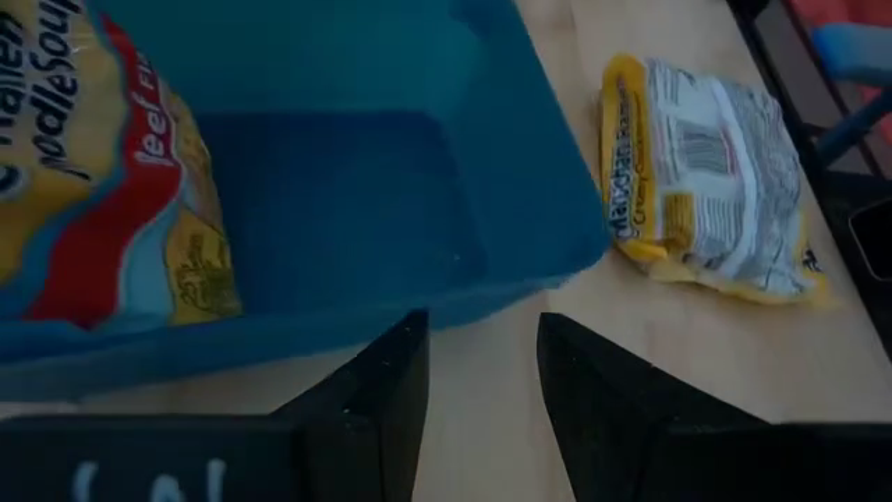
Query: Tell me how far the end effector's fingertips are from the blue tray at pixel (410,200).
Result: roughly 10.1 cm
